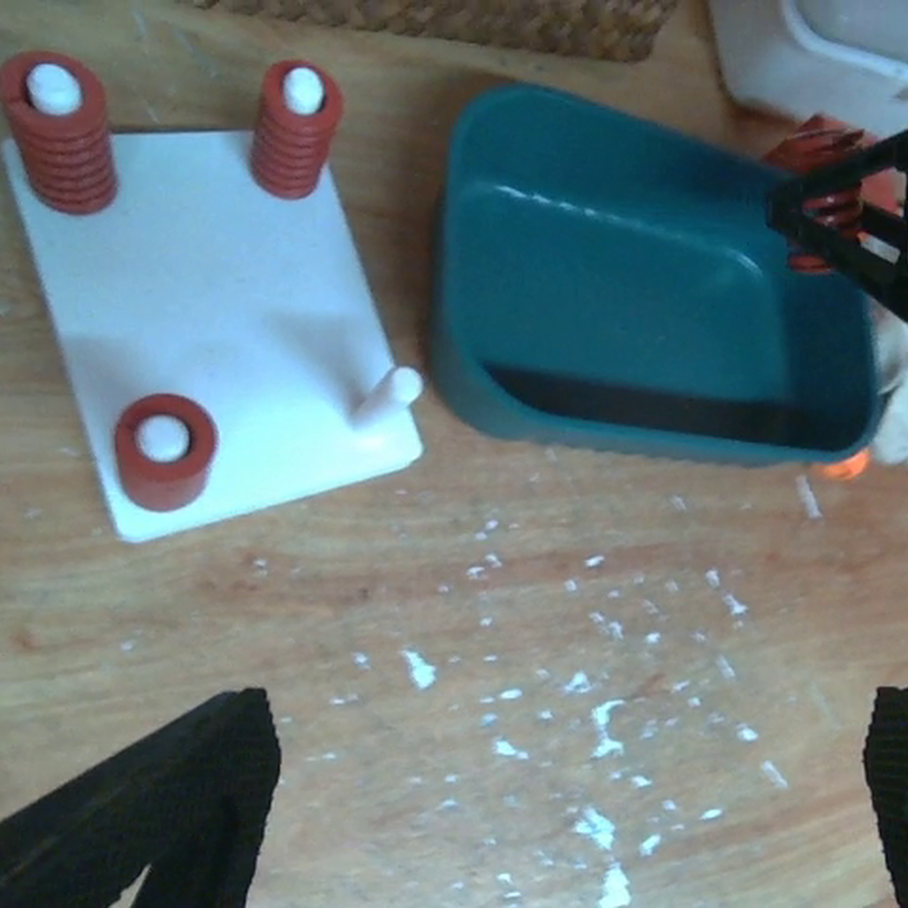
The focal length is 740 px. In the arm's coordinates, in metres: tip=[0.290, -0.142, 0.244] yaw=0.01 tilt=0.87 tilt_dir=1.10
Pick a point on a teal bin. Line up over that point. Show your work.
Teal bin: at (621, 307)
Where the gripper would land: (297, 700)
Error right in the picture ≈ 0.149 m
Error up in the picture ≈ 0.206 m
Picture right, in the arm's axes = (cos(yaw), sin(yaw)) = (cos(0.01), sin(0.01)) = (1.000, 0.010)
Picture up, in the arm's axes = (-sin(yaw), cos(yaw)) = (-0.010, 1.000)
Move = error right · picture right + error up · picture up = 0.149 · (1.000, 0.010) + 0.206 · (-0.010, 1.000) = (0.147, 0.207) m
New position = tip + move = (0.290, -0.142) + (0.147, 0.207) = (0.437, 0.065) m
Length of the move = √(0.147² + 0.207²) = 0.254 m
Lined up to begin with (within 0.02 m)? 0.254 ≥ 0.02, so no
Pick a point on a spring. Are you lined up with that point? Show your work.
Spring: at (814, 146)
Where the gripper would land: (297, 700)
Error right in the picture ≈ 0.258 m
Error up in the picture ≈ 0.317 m
Picture right, in the arm's axes = (cos(yaw), sin(yaw)) = (cos(0.01), sin(0.01)) = (1.000, 0.010)
Picture up, in the arm's axes = (-sin(yaw), cos(yaw)) = (-0.010, 1.000)
Move = error right · picture right + error up · picture up = 0.258 · (1.000, 0.010) + 0.317 · (-0.010, 1.000) = (0.255, 0.320) m
New position = tip + move = (0.290, -0.142) + (0.255, 0.320) = (0.545, 0.178) m
Length of the move = √(0.255² + 0.320²) = 0.409 m
Lined up (within 0.02 m)? 0.409 ≥ 0.02, so no
